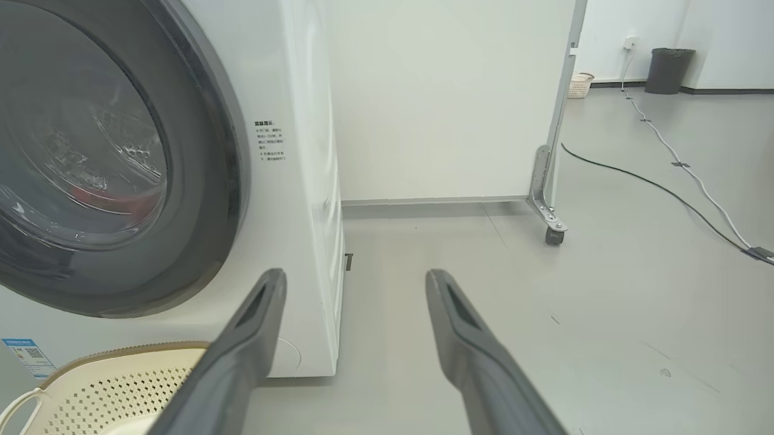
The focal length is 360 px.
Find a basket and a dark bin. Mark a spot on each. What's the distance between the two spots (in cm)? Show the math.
Basket: pixel (103, 397), depth ≈ 55.1 cm
Dark bin: pixel (670, 59), depth ≈ 223.9 cm
Offset in the image plane ≈ 292.3 cm
Depth offset = 223.9 - 55.1 = 168.8 cm
Total distance = sqrt(offset in the image plane^2 + depth offset^2) = sqrt(292.3^2 + 168.8^2) = 337.5 cm
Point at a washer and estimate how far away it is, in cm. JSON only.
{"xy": [106, 139], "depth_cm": 44.9}
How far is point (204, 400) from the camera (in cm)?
6.4
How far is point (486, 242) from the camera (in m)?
0.980
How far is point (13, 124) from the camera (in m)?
0.443
